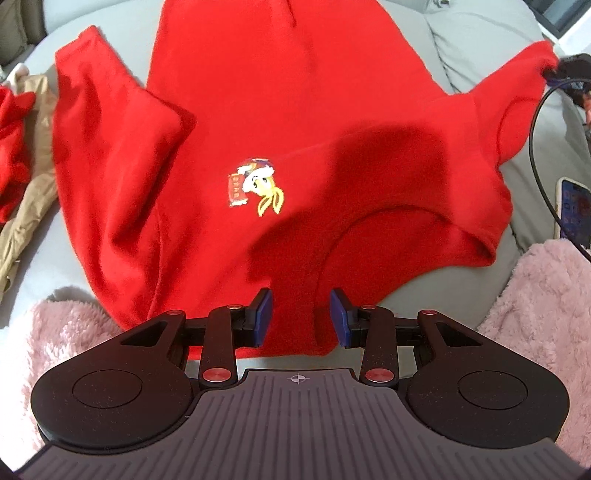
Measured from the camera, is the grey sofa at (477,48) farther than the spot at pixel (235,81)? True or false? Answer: true
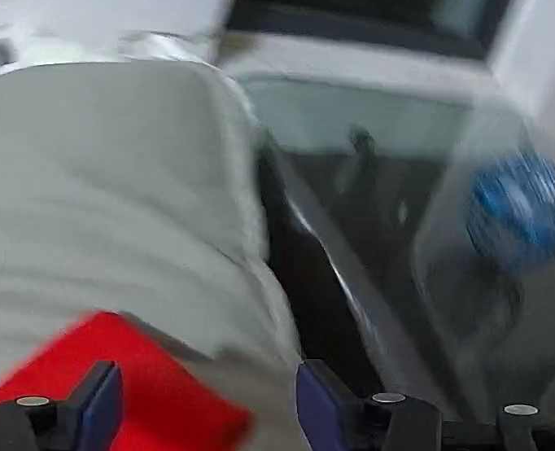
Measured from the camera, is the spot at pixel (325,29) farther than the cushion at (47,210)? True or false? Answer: true
